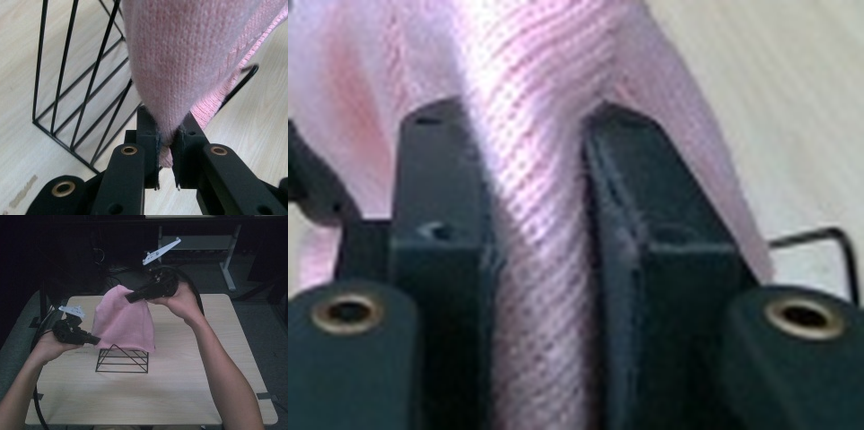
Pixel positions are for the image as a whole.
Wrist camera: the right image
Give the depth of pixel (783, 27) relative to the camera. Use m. Roughly 0.540 metres from the viewpoint.
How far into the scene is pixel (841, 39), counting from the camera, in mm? Around 533 millimetres.
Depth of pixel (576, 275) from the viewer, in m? 0.088 metres.
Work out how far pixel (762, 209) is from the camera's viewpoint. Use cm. Close to 47.3 centimetres.
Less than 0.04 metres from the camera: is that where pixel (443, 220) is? no
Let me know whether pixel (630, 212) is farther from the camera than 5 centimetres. yes
